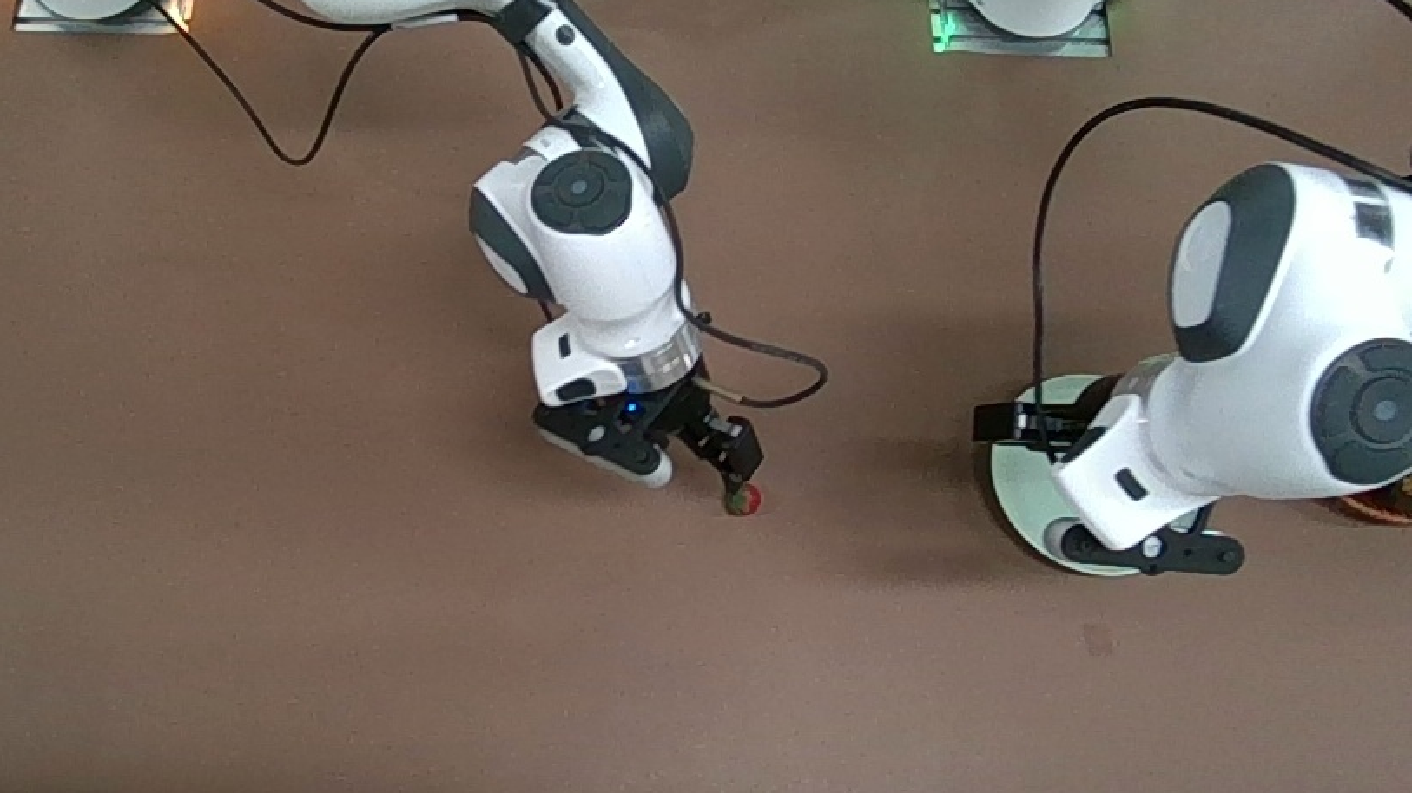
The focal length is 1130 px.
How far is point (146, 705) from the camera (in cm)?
102.2
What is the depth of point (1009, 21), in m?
1.236
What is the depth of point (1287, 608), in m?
1.050
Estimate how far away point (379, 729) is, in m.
1.017
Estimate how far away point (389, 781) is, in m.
1.000
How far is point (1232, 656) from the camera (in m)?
1.035
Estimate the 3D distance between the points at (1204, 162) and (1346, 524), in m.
0.398
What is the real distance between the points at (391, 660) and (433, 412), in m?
0.243
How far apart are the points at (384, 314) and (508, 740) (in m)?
0.435
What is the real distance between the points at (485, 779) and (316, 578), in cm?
24.1
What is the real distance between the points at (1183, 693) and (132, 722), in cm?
94.9
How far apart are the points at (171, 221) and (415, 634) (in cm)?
50.8
